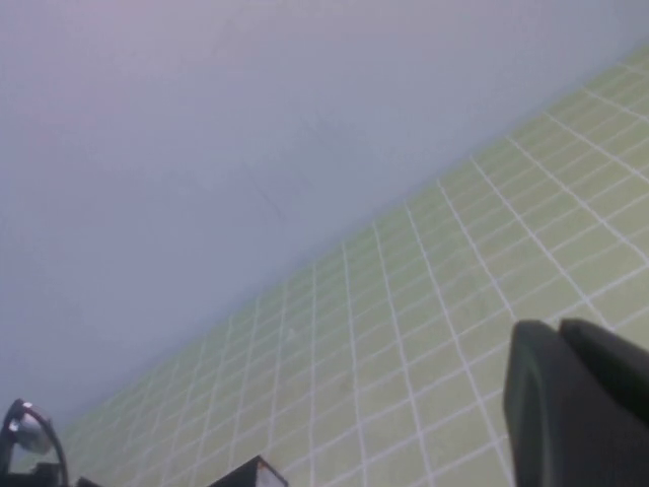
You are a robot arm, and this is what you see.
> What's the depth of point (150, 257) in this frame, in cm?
84.7 cm.
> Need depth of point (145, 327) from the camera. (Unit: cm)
Maybe 91.4 cm.
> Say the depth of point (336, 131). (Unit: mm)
749 mm or so.
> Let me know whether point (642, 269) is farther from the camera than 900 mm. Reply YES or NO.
NO
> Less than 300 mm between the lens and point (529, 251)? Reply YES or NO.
NO
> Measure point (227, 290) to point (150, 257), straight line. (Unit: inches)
That's roughly 4.5 in.
